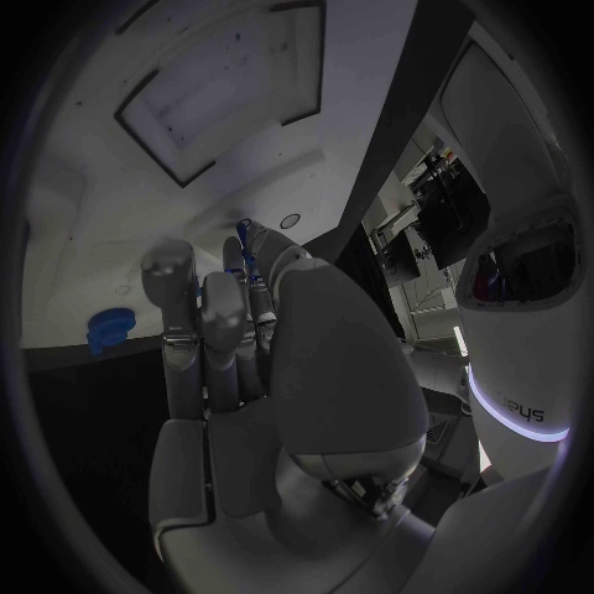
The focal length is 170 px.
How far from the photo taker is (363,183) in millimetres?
175

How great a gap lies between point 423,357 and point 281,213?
526 millimetres

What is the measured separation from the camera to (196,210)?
0.305 ft

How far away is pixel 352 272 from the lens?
4.494ft

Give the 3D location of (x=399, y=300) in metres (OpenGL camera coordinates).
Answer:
(2.516, -0.076, -3.483)

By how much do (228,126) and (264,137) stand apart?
1.34 inches

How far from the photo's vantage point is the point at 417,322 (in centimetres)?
337.7

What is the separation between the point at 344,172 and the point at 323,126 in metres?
0.063

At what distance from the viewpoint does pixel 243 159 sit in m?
0.080

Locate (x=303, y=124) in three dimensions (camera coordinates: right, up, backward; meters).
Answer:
(0.006, 0.079, -0.076)

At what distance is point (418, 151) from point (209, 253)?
41.26 inches

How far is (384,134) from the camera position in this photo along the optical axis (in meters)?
0.108

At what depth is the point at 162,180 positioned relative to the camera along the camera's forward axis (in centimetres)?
6.1

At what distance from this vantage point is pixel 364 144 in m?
0.111

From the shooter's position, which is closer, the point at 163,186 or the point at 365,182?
the point at 163,186

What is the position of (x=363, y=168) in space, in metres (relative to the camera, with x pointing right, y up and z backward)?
(0.074, 0.107, -0.147)

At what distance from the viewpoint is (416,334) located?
3447mm

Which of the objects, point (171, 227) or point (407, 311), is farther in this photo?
point (407, 311)

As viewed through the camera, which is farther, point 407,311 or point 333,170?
point 407,311

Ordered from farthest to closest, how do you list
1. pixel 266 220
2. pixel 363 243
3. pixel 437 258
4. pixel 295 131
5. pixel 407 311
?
1. pixel 407 311
2. pixel 363 243
3. pixel 437 258
4. pixel 266 220
5. pixel 295 131

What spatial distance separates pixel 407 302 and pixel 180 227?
14.708 ft

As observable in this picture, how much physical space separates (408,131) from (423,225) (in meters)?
1.132

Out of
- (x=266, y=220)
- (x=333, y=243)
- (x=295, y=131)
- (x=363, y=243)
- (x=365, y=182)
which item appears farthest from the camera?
(x=363, y=243)
